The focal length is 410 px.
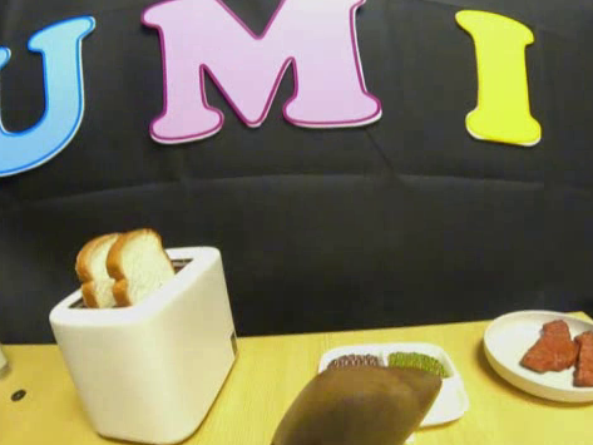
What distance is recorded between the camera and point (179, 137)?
0.596 m

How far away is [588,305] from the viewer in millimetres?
723

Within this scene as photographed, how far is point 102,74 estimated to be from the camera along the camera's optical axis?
1.863 feet

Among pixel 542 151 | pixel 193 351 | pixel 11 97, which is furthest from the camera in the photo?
pixel 542 151

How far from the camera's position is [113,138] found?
0.586m

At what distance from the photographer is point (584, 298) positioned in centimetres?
71.8

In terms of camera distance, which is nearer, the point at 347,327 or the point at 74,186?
the point at 74,186

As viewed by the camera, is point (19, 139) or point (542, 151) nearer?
point (19, 139)

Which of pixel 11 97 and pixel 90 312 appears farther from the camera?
pixel 11 97

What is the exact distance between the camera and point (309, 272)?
64.3cm

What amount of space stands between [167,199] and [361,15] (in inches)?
18.61

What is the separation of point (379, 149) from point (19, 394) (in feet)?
2.222

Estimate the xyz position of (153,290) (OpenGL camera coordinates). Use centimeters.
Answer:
(-13.8, -7.0, -36.7)

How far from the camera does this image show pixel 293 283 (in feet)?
2.113

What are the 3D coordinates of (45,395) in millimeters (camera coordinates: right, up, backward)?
(-340, -242, -415)

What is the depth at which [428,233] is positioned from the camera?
0.655 meters

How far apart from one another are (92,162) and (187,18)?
30.9 cm

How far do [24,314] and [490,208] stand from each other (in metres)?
0.869

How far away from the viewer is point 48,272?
1.980ft

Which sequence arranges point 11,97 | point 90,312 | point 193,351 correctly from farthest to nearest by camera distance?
point 11,97 > point 193,351 > point 90,312

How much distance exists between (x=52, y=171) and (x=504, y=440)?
0.748 metres

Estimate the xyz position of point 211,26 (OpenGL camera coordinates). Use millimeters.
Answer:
(-129, 368, -573)

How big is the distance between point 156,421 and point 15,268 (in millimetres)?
484
